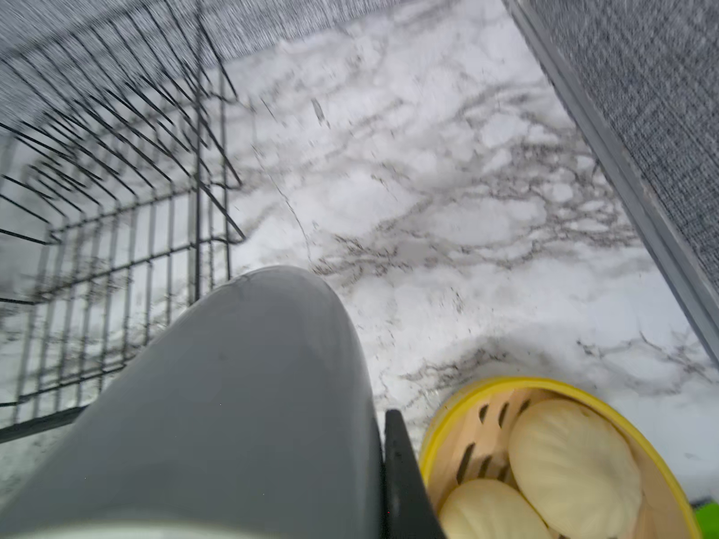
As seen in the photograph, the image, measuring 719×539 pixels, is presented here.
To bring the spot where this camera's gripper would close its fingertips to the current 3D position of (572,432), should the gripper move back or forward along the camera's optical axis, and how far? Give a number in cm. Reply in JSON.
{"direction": "forward", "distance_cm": 10.8}

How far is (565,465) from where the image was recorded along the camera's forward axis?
19.7 cm

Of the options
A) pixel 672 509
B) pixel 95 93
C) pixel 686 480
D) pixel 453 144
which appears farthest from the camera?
pixel 95 93

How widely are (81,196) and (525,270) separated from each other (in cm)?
62.8

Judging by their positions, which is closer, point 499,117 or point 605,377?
point 605,377

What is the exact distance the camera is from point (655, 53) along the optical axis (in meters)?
0.303

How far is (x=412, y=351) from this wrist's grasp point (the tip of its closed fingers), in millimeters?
210

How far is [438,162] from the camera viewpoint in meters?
0.368

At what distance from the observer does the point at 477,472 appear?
23.2 centimetres

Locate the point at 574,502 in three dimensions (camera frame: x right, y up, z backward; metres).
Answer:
(0.137, -0.138, -0.191)

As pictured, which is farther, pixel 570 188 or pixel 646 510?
pixel 570 188

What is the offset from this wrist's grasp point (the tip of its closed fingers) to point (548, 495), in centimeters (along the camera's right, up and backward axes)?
(12.1, -9.0, -10.1)

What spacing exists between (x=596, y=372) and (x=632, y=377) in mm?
28

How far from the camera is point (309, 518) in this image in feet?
0.204

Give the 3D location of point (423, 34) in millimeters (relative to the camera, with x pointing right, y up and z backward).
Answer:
(98, 337, -451)

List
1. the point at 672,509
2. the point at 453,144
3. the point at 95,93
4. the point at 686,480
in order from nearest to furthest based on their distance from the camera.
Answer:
1. the point at 672,509
2. the point at 686,480
3. the point at 453,144
4. the point at 95,93

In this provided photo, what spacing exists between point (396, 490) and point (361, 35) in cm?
57.1

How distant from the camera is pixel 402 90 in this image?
16.52 inches

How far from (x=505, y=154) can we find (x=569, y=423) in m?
0.273

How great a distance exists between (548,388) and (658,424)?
114mm

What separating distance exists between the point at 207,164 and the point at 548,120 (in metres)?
0.461

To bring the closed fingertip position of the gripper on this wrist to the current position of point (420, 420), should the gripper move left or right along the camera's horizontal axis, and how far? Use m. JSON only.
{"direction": "right", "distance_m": 0.053}

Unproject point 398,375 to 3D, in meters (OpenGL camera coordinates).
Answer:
(0.038, -0.095, -0.294)

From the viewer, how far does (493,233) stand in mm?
324

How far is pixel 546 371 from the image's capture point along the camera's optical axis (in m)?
0.269

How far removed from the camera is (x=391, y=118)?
0.406m

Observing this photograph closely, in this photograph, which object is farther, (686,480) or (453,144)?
(453,144)
